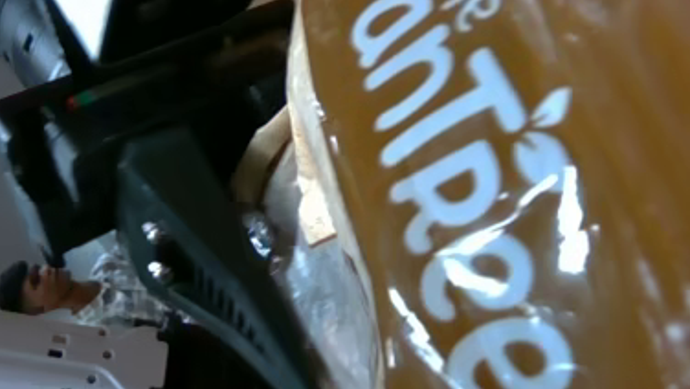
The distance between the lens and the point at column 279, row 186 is 6 inches.
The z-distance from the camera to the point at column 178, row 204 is 5 inches.
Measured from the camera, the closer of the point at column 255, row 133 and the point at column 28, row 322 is the point at column 255, row 133.
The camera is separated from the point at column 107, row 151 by 5 inches.
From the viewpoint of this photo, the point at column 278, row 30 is 7 inches away.
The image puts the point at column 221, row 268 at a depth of 5 inches.
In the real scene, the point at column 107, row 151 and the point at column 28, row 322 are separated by 11 inches, point to point.
